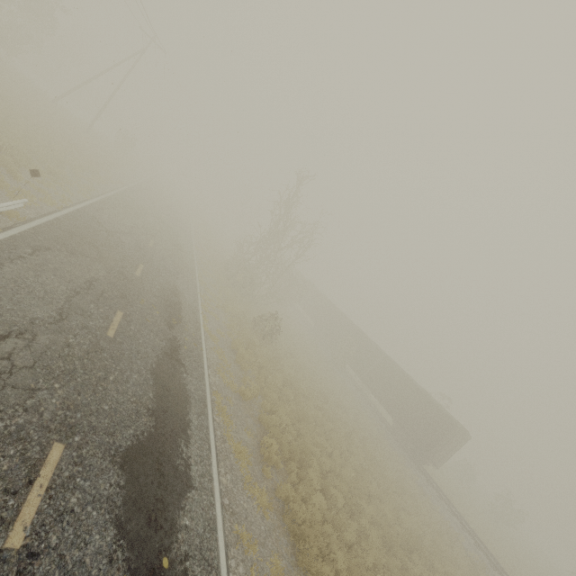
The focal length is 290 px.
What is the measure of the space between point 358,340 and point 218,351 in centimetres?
2395

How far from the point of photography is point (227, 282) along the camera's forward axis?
84.4 feet

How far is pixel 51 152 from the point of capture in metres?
16.9

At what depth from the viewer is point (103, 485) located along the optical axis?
16.3 ft

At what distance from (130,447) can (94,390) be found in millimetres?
1500

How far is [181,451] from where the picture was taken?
6.88 meters

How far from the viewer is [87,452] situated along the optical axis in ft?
17.0

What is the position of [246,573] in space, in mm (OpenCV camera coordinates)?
(-867, 5922, 5969)

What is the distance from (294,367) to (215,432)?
1180 centimetres

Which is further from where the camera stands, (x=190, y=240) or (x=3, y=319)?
(x=190, y=240)

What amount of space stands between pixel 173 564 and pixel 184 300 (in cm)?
1101

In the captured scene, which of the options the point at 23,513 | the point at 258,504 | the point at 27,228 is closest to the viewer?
the point at 23,513

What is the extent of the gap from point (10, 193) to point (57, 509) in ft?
36.8

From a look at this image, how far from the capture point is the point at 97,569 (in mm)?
4051

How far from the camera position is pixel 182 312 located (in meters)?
13.2

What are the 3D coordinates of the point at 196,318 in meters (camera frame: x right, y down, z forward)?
(-4.47, 1.47, 14.08)

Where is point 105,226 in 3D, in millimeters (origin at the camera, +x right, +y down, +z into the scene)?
(-9057, -3064, 14312)

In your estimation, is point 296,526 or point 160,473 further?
point 296,526

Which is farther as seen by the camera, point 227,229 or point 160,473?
point 227,229

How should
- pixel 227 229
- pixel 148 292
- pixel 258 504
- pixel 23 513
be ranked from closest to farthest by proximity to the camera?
pixel 23 513 → pixel 258 504 → pixel 148 292 → pixel 227 229

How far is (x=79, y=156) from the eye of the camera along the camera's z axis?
824 inches
